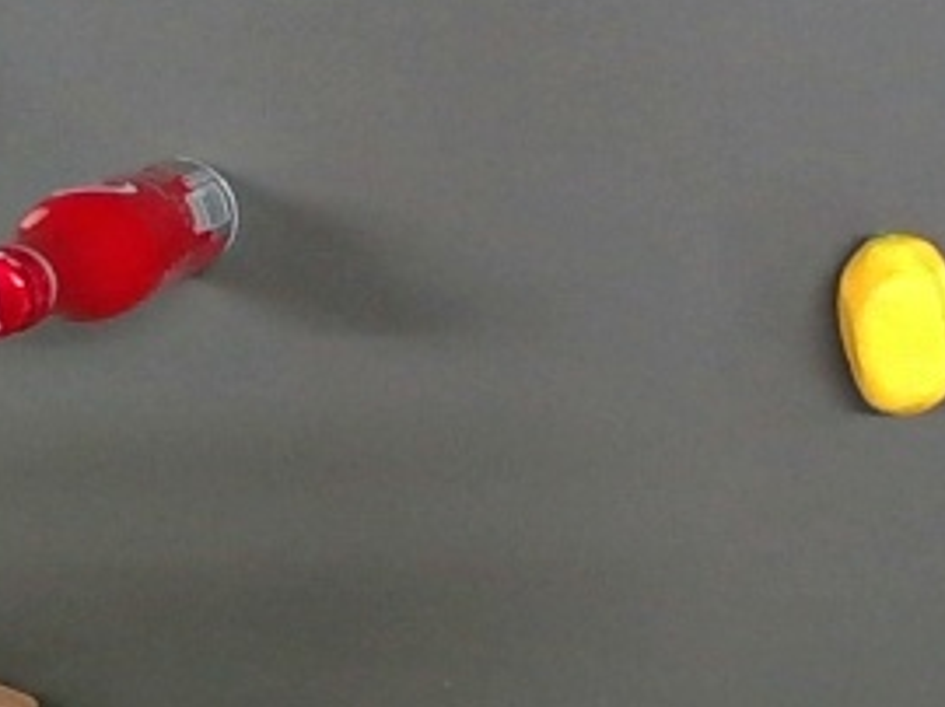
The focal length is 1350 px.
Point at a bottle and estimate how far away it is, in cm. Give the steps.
Pixel: (99, 250)
Opposite edges: (76, 190), (112, 318)
Size in pixels = √((112 - 76)² + (318 - 190)²) = 133 px
Actual size ≈ 5.0 cm
Distance = focal length × actual size / size in pixels = 1350 × 5.0 / 133 = 50.8 cm
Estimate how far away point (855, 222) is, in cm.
60.6
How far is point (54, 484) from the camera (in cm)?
63.8
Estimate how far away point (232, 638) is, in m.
0.652
